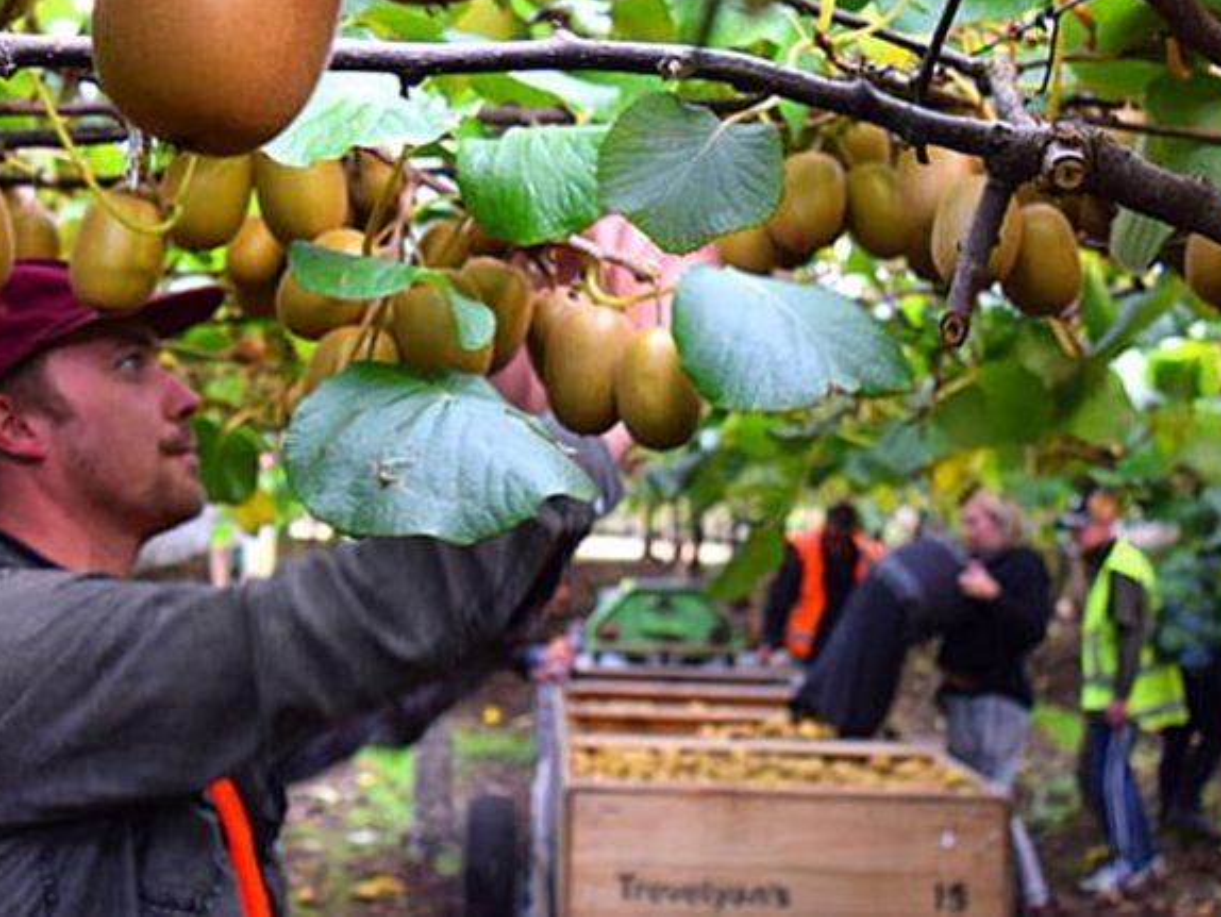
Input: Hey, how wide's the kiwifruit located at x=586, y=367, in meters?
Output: About 0.04 metres.
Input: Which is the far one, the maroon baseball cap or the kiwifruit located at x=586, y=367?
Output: The maroon baseball cap.
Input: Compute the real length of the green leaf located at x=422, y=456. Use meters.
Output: About 0.16 metres.
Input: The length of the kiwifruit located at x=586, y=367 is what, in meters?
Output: About 0.07 metres.
